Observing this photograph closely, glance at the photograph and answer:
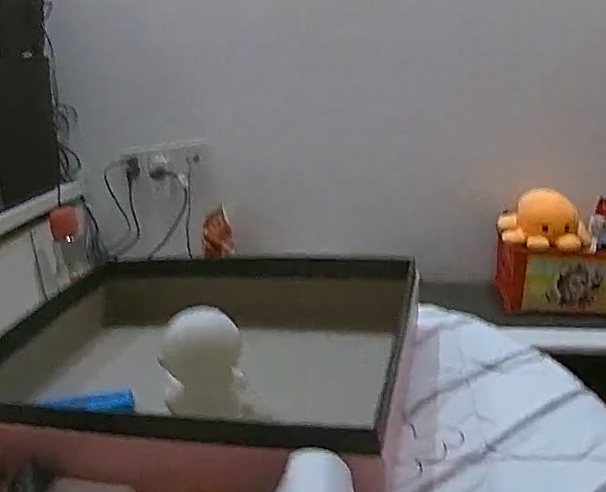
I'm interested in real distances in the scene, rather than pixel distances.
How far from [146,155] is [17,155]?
0.34 meters

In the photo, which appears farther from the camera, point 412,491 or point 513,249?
point 513,249

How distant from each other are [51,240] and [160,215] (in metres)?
0.30

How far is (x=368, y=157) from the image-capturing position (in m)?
1.35

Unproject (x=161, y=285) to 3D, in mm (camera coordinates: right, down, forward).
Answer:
(-121, 29, 471)

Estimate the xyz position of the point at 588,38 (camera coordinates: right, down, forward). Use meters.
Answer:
(0.649, -0.546, 1.182)

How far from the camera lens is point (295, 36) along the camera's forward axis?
1295 mm

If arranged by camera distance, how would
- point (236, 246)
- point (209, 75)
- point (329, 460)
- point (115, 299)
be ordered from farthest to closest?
point (236, 246), point (209, 75), point (115, 299), point (329, 460)

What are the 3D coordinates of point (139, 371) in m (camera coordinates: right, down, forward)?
(-0.120, 0.085, 0.389)

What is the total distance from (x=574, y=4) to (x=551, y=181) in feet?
1.52

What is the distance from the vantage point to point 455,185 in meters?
1.33

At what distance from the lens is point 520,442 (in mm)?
274

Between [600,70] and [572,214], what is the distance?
406 mm

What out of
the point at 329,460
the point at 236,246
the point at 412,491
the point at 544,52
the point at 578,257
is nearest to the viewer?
the point at 329,460

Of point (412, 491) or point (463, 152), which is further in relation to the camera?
point (463, 152)

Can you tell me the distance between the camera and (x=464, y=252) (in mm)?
1376

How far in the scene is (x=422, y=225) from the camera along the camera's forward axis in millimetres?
1374

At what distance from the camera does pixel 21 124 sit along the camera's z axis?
1221mm

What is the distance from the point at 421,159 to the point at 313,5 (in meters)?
0.46

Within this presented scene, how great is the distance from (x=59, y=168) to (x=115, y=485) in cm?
131.2

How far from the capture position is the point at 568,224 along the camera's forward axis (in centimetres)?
111.8

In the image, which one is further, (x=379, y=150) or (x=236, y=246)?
(x=236, y=246)

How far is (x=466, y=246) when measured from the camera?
1370 mm
